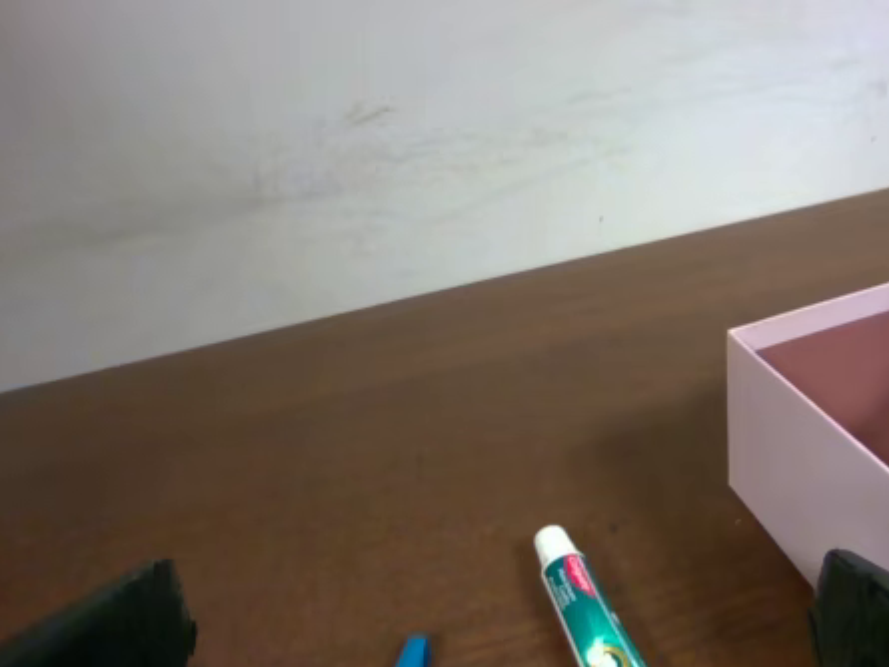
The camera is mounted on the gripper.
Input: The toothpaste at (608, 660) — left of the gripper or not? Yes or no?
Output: No
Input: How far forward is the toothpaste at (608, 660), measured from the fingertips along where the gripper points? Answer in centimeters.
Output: 9.8 centimeters from the fingertips.
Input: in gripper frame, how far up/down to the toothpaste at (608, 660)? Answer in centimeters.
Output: The gripper should go 13.6 centimeters down.
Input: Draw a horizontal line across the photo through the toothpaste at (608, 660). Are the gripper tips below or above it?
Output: In the photo, the gripper tips are above the toothpaste at (608, 660).
